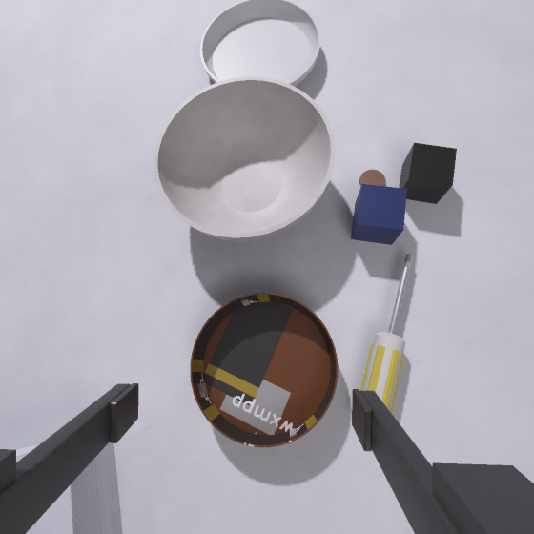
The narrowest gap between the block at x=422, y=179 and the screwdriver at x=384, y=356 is 4.8 cm.
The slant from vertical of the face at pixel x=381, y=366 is 82°.
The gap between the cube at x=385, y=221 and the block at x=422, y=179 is 0.9 cm.
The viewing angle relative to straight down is 16°.
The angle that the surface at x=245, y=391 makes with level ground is 0°.
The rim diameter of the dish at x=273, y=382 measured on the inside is 9.2 cm.
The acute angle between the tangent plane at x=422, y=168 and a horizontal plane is 0°.
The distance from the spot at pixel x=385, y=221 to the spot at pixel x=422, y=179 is 4.2 cm.
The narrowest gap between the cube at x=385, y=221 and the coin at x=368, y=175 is 1.0 cm.
